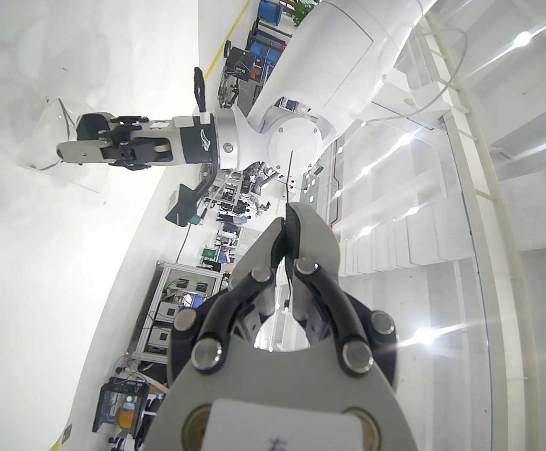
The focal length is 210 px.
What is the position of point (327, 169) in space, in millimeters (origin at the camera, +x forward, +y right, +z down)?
(6190, 1462, -1423)

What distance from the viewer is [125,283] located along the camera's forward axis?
2.055 metres

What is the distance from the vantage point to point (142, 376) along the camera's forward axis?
243.2 cm

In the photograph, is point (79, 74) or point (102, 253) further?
point (102, 253)

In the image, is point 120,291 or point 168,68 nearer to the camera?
point 168,68

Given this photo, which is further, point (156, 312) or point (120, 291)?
point (156, 312)

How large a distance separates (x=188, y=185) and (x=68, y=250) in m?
3.400

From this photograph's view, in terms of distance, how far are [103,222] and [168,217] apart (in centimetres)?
22.3

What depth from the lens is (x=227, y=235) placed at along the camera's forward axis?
5.654 meters

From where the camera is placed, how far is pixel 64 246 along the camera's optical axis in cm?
29.8

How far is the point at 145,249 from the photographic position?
7.741 feet

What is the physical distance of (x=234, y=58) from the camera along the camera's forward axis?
3.548 meters

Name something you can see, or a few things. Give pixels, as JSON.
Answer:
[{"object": "zip tie", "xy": [288, 183]}]

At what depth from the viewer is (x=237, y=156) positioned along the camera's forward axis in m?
0.249

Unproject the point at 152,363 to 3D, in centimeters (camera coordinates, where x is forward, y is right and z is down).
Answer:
(281.7, -189.4, 215.9)

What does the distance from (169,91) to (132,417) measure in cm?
348.7

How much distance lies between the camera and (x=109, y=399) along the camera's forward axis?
204.8 cm

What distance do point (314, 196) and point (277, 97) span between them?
621.1 centimetres
